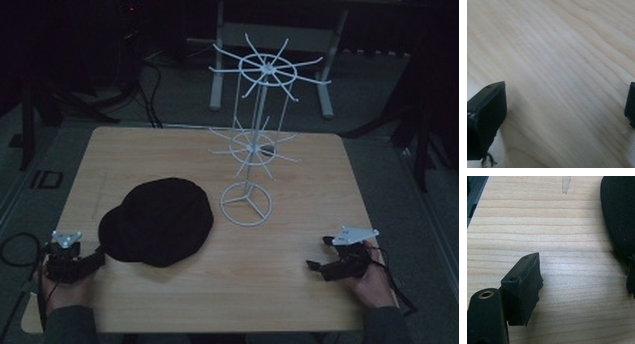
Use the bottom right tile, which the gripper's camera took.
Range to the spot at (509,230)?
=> 5.8 inches
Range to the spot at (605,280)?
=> 4.9 inches
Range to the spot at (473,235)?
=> 5.8 inches
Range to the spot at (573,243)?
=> 5.6 inches
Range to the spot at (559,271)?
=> 5.2 inches
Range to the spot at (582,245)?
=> 5.5 inches
